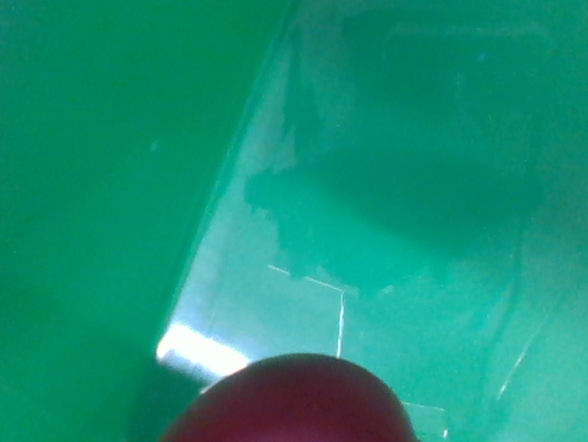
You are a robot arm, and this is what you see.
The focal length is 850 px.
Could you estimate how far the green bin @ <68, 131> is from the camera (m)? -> Seen from the camera, the green bin @ <68, 131> lies at a depth of 0.149 metres.
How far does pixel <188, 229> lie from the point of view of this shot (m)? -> The estimated depth of pixel <188, 229> from the camera is 0.234 metres.
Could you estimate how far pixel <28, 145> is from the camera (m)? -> From where the picture was taken, pixel <28, 145> is about 0.139 metres away.
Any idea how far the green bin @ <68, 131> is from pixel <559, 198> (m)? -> The actual distance between the green bin @ <68, 131> and pixel <559, 198> is close to 0.134 metres.
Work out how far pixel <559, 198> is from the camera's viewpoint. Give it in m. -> The camera sees pixel <559, 198> at a depth of 0.226 metres.
